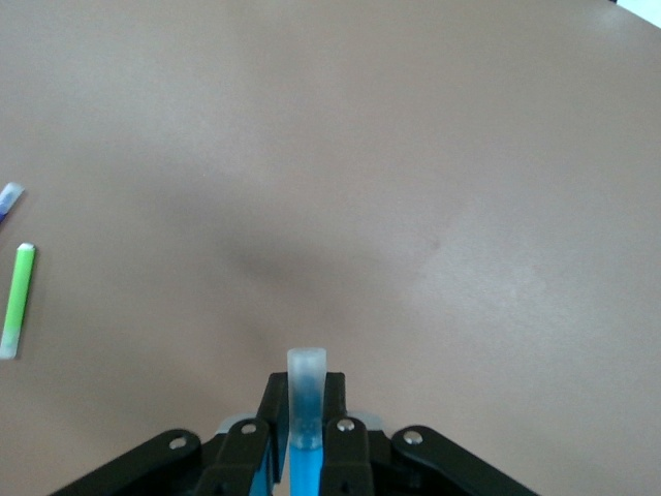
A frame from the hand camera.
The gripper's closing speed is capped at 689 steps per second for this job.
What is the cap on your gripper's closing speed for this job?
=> 689 steps per second.
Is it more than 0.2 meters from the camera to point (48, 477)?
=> Yes
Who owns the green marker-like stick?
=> I can't tell who owns it from the photo.
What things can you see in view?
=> I can see a bright blue marker-like stick in my black gripper, a green one and part of a dark blue or purple one at the left, and a white corner of something at the top right, over a plain greyish surface.
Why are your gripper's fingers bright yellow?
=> They aren't yellow; they're black.
